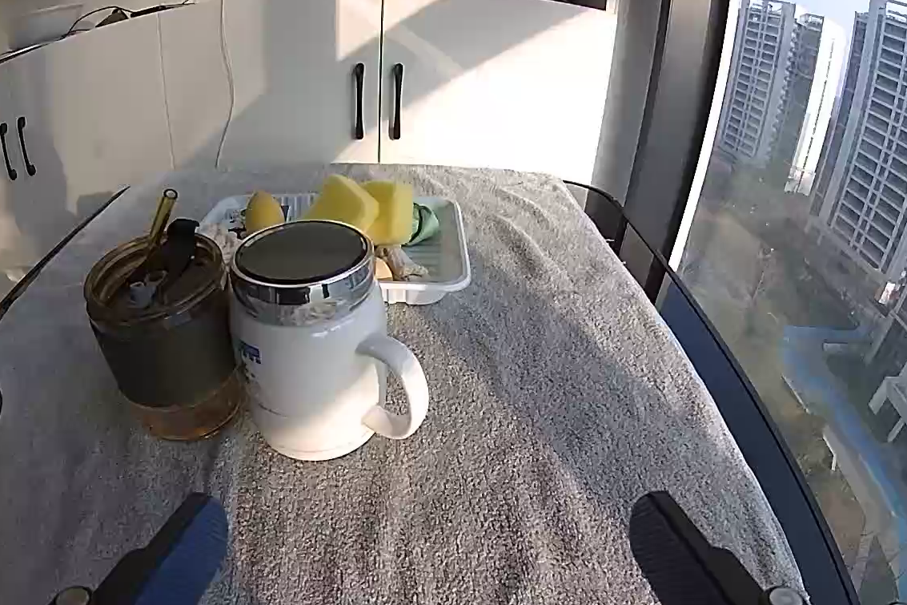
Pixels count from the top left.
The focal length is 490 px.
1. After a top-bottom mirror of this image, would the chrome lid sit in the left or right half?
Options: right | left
left
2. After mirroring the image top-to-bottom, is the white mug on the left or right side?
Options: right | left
left
